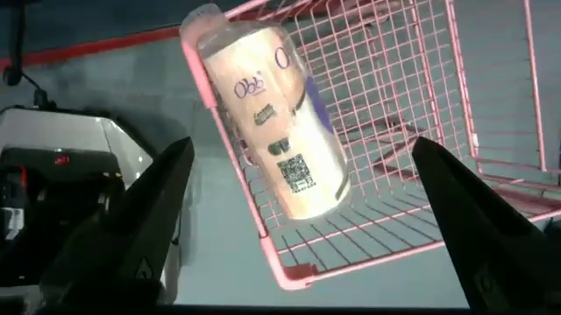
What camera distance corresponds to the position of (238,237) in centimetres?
105.0

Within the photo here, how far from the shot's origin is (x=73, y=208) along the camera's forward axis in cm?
72.2

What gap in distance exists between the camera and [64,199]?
728 millimetres

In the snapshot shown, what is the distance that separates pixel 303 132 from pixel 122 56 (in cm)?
78.8

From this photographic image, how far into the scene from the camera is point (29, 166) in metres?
0.72

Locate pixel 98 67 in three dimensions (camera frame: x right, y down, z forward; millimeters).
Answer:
(-534, -266, 838)

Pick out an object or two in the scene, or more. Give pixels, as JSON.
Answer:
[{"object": "pink wire cart", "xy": [426, 73]}]

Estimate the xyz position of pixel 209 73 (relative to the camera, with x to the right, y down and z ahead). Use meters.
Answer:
(-0.068, -0.081, 0.274)

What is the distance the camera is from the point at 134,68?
85.6cm

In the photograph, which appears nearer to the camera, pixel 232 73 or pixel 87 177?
pixel 232 73

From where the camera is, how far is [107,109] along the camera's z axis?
34.88 inches

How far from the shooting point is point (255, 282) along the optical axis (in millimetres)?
1120

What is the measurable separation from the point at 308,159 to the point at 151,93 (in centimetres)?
77.2

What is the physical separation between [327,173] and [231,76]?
13.2 centimetres

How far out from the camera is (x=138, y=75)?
86.6cm

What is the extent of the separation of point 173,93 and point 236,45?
720 mm

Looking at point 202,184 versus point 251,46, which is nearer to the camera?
point 251,46
